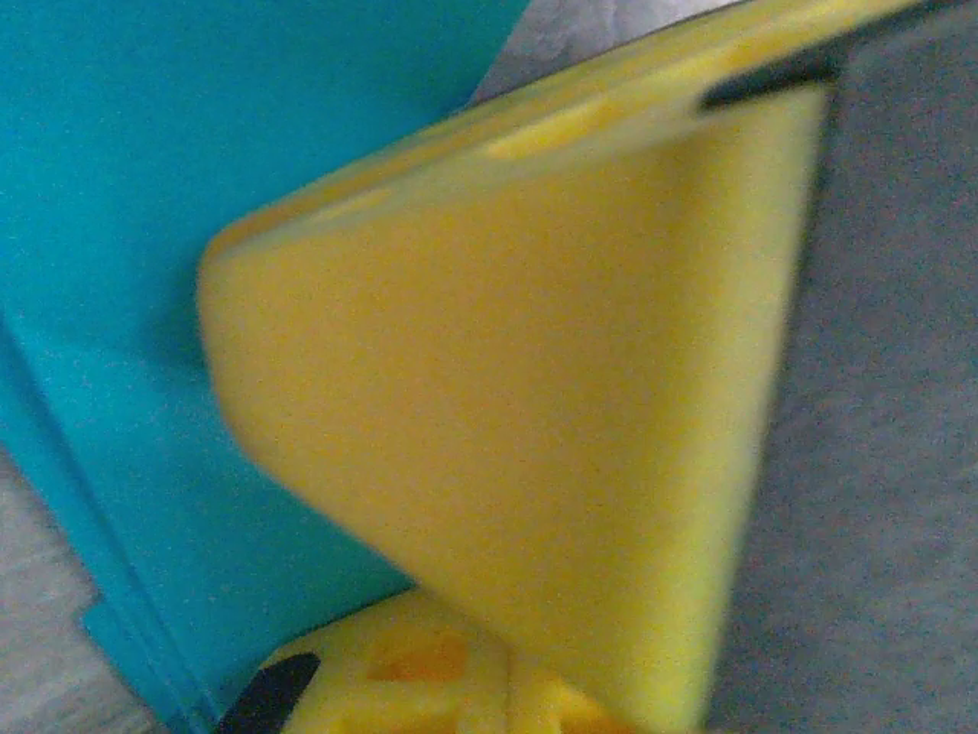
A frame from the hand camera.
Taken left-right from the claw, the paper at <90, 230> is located 3 cm to the left.
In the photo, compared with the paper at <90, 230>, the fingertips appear lower.
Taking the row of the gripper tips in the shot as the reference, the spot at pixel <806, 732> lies below it.
